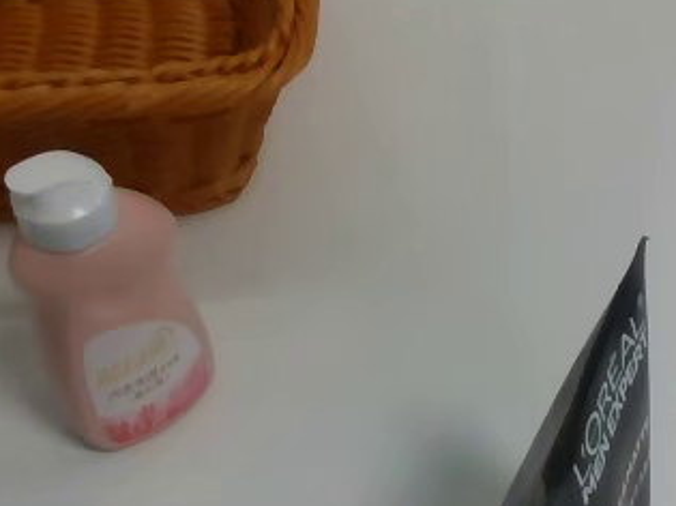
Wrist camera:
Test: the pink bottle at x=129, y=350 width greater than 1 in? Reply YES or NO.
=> YES
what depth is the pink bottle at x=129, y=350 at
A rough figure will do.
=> 0.41 m
